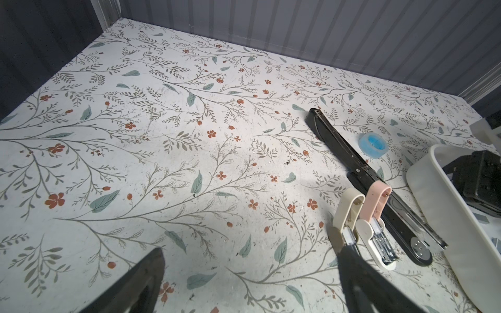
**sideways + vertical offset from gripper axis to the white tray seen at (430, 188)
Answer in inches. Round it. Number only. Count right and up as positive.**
12, -3

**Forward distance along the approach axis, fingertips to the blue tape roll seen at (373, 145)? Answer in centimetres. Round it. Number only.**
28

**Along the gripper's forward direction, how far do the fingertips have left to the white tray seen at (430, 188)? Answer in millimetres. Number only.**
171

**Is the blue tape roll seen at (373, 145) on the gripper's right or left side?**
right

